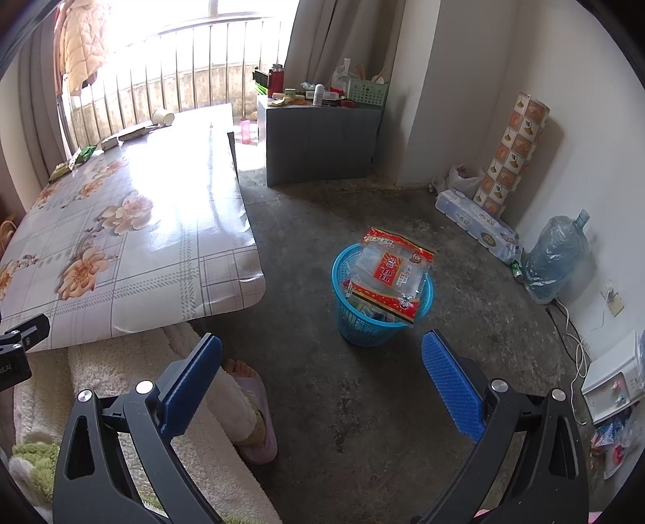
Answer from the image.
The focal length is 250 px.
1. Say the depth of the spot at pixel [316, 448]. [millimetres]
477 millimetres from the camera.
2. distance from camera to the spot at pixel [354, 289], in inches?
The depth is 20.4 inches.
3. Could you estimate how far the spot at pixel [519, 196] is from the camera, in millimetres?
The spot at pixel [519, 196] sits about 1046 millimetres away.
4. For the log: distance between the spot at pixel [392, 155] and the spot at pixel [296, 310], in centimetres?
Somewhere around 101.2 centimetres.
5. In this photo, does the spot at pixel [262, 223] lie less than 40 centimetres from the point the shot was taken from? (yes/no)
no
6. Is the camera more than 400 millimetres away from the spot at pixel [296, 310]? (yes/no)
yes
